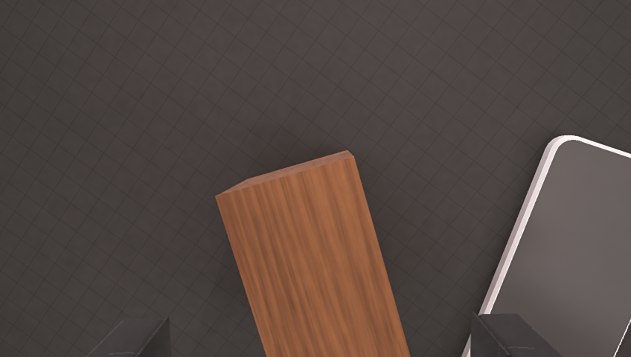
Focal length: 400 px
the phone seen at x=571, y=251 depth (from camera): 19.9 cm.
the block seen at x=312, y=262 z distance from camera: 15.2 cm.
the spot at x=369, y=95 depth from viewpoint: 20.3 cm.
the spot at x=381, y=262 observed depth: 15.1 cm.
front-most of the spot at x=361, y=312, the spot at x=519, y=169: The spot at x=361, y=312.
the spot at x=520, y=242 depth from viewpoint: 20.0 cm.
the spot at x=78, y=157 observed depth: 21.2 cm.
